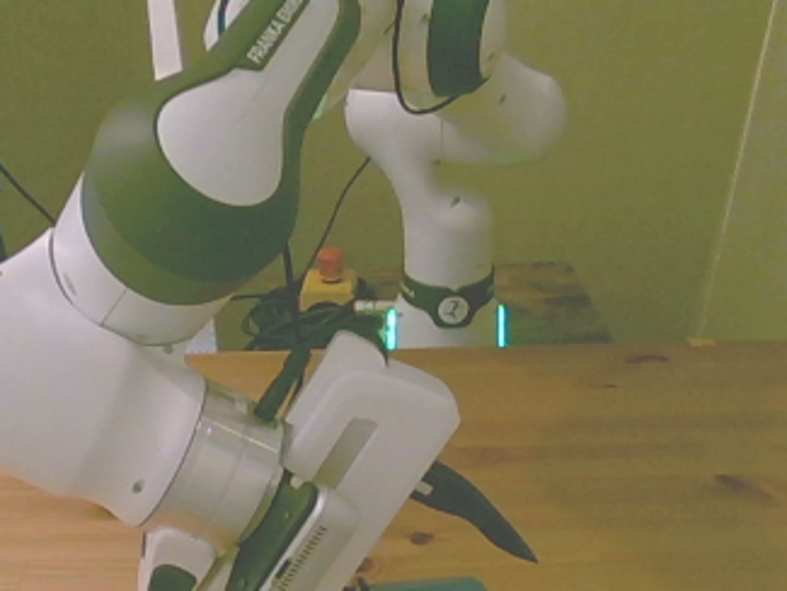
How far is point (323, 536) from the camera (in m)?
0.52
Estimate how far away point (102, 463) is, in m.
0.45
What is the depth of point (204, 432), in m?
0.47
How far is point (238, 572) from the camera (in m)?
0.52
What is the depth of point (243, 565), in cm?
51.9
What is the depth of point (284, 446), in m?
0.49
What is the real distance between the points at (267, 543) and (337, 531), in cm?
3.9
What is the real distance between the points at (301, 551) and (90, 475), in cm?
12.7
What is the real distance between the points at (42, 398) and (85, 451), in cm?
3.2
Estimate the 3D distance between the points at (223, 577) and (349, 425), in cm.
10.7
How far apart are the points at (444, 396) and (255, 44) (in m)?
0.20
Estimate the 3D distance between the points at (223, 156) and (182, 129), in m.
0.02
